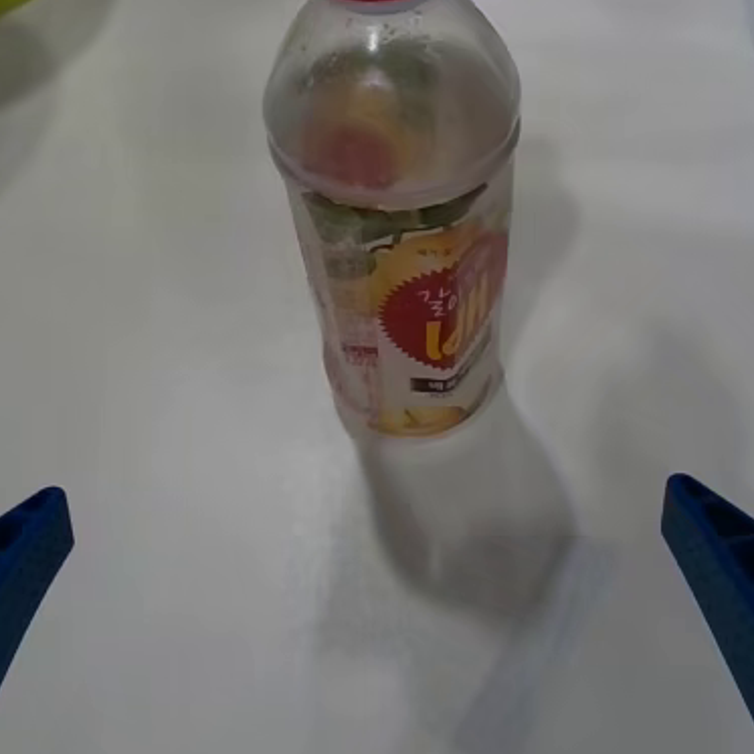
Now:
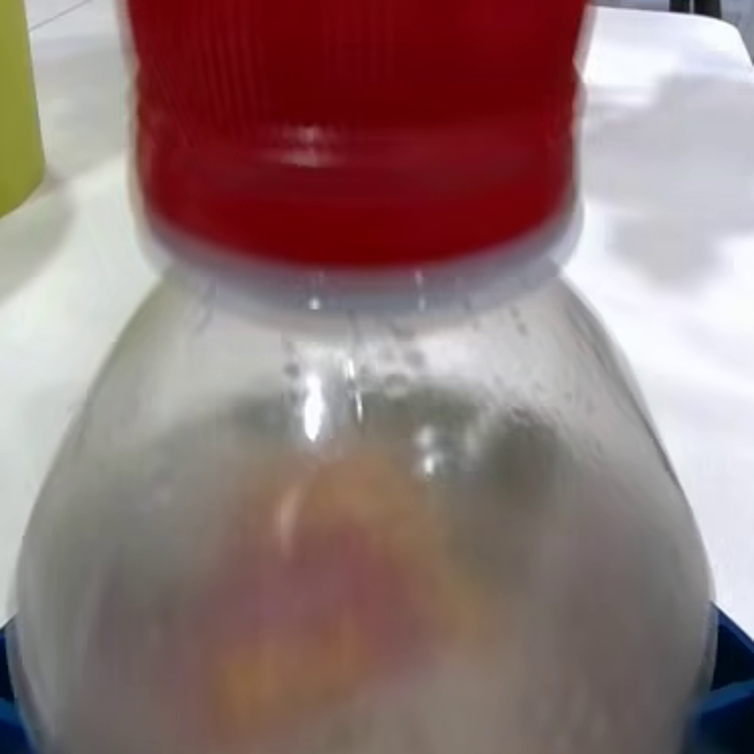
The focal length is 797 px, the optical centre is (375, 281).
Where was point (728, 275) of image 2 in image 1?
out of view
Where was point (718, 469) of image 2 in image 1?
[618, 86]
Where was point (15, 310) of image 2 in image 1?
[104, 48]
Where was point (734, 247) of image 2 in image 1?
out of view
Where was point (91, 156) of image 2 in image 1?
out of view
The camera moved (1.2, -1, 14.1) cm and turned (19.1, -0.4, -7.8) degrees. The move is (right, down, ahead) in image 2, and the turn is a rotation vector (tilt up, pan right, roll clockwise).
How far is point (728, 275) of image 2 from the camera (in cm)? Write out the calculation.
Same point in image 1: out of view, so can't triangulate
Estimated depth ≈ 38.2 cm
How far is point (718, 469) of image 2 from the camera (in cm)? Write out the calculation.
Same point in image 1: (618, 86)
Lens distortion: small
Corrected for the turn = (618, 86) rotated by (-19.1, 0.4, 7.8) degrees = (626, 389)
Disparity in x = 626 - 718 = -92 px
Pixels from centre = 626 - 375 = 251 px
Depth = (focal length * move right - pixels from centre * move ahead) / disparity = (797 * 1.2 - 251 * 14.1) / (-92) = (956.4 - 3539.1) / (-92) = -2582.7 / (-92) = 28.1 cm
